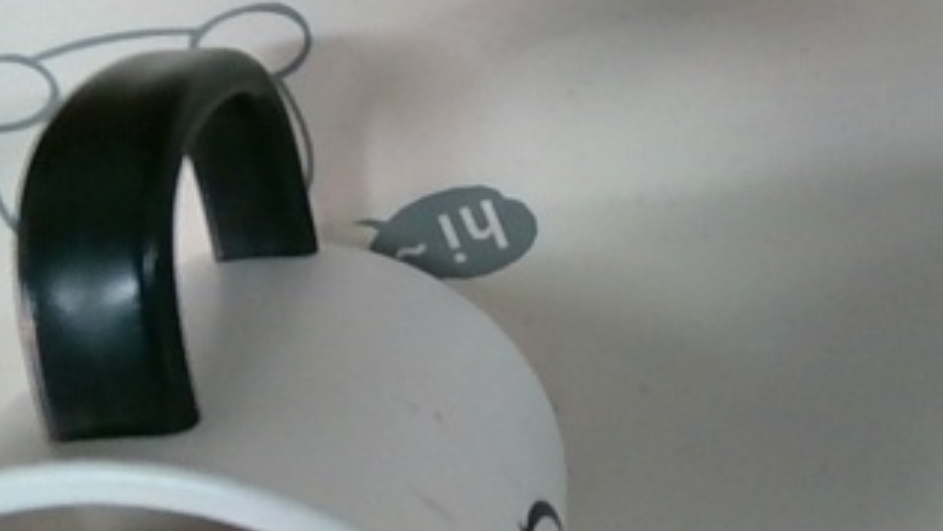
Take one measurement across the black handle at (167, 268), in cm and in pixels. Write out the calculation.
Actual span ≈ 4.1 cm
Edge pixels: (131, 59), (195, 423)
Span in the image = √((195 - 131)² + (423 - 59)²) = 370 px
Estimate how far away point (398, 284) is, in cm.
17.0
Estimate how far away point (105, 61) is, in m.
0.182
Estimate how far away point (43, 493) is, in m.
0.111
